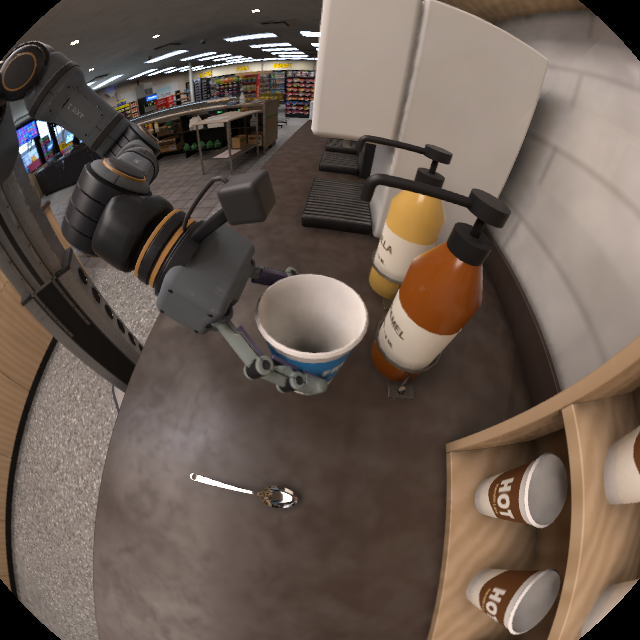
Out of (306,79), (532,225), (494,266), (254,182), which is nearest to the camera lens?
(254,182)

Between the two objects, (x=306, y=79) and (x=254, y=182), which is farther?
(x=306, y=79)

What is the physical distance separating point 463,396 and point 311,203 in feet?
1.762

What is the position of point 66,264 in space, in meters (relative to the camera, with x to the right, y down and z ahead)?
(-0.658, -0.144, 0.390)

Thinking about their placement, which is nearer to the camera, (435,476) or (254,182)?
(254,182)

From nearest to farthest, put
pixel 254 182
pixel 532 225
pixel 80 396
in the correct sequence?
pixel 254 182, pixel 532 225, pixel 80 396

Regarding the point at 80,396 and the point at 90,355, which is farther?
the point at 80,396

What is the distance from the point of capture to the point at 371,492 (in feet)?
0.834

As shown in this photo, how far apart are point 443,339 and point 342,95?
1.374 feet

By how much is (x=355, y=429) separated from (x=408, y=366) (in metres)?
0.109

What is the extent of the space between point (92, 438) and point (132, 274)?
4.346ft

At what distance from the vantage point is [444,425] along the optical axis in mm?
310

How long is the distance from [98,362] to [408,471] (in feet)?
3.237

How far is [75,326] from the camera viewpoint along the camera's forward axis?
49.7 cm

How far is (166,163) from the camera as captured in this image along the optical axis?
3295 millimetres

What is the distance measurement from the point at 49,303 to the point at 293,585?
83.4 cm

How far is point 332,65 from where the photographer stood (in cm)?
25.3

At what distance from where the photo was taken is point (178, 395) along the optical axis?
1.002 ft

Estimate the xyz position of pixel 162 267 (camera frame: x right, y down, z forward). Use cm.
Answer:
(-10.6, -3.5, 14.1)

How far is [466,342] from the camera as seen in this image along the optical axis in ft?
1.312

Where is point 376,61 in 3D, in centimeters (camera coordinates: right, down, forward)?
(9.2, -42.1, 23.8)

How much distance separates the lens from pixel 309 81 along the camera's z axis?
16.534 ft

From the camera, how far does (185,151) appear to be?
3.255 meters
